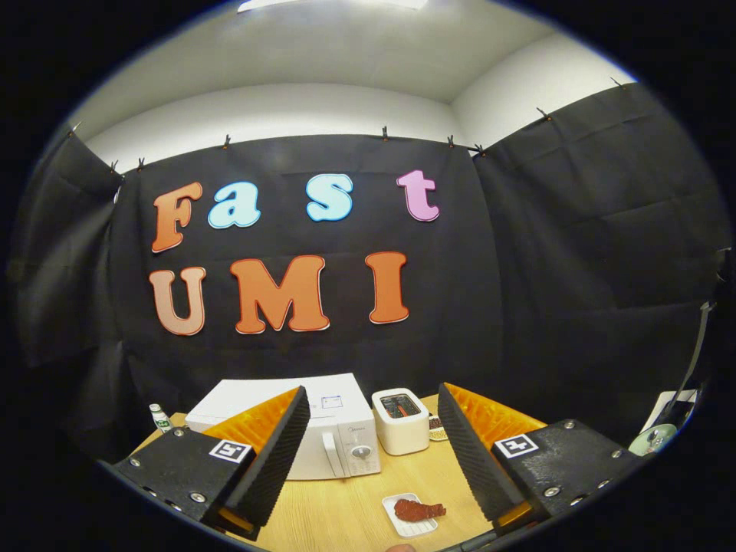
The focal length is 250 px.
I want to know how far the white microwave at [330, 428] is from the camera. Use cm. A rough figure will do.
Its depth is about 36 cm.
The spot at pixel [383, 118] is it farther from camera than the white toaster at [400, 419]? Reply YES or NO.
YES.
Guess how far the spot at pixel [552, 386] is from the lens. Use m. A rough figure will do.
About 0.68 m.
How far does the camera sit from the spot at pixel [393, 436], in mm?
Its depth is about 453 mm.
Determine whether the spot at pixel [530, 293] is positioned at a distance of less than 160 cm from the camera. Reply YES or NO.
YES.
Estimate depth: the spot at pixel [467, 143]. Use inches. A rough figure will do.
I'd estimate 50 in.
